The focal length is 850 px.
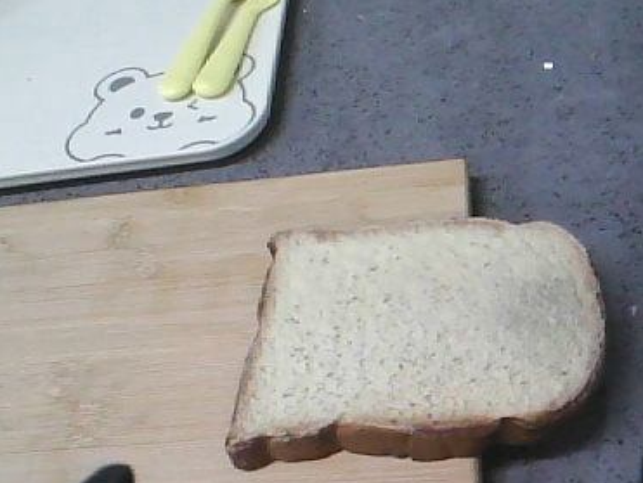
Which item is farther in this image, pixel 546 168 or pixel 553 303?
pixel 546 168

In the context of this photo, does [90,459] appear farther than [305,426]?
Yes

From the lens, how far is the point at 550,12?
51.5cm

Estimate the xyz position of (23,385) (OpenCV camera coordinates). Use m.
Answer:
(-0.127, 0.062, 0.374)

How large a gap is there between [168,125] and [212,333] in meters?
0.180

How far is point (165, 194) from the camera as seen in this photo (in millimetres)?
443

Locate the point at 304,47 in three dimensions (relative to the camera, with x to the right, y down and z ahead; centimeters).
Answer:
(-1.0, -12.2, 54.6)

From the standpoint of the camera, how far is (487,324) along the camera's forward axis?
318mm

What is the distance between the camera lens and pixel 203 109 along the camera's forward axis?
20.26 inches

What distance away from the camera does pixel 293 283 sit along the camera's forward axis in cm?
35.6

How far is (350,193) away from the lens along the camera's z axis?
0.414m

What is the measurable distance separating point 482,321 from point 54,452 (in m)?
0.177

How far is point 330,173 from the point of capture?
42.6 centimetres

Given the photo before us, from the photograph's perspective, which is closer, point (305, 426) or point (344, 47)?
point (305, 426)

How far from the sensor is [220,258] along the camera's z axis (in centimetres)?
40.3

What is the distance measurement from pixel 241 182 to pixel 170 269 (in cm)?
6.1

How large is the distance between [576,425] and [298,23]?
1.144 ft
